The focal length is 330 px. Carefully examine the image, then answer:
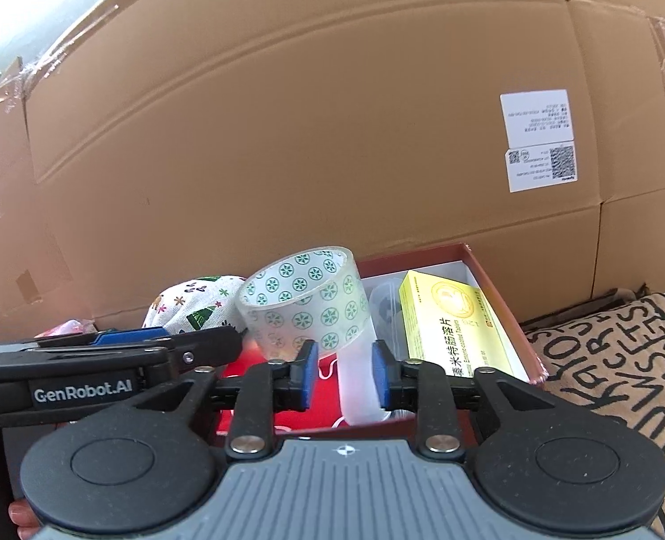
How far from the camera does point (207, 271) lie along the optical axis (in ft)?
1.113

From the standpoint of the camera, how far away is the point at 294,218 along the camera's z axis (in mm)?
303

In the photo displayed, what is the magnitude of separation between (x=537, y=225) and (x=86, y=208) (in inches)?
20.15

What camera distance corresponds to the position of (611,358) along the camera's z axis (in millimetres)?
224

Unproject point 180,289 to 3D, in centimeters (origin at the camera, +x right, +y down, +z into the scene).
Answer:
(-12.2, 1.6, 24.6)

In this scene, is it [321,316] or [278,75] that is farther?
[278,75]

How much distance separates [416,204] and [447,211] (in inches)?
1.15

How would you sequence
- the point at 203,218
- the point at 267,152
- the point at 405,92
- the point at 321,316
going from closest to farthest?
the point at 321,316
the point at 405,92
the point at 267,152
the point at 203,218

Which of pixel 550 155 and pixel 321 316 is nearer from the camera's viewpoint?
pixel 321 316

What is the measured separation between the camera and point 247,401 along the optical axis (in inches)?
2.87

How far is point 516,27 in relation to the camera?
0.201 metres

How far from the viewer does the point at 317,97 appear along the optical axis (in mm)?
253

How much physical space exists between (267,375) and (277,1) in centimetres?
29.5

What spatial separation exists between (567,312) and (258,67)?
0.411 meters

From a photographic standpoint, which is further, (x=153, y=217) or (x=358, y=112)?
(x=153, y=217)

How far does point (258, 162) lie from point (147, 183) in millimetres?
130

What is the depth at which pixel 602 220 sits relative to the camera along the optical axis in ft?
0.872

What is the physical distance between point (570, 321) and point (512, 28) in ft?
1.023

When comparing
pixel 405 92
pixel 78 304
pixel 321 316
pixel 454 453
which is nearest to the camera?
pixel 454 453

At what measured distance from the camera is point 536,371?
137mm

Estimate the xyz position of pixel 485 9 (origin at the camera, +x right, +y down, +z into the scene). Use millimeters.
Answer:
(130, -227, 198)

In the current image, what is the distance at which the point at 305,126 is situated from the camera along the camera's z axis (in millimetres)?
266

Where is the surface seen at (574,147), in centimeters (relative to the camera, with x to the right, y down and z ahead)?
(23.0, -11.7, 24.0)
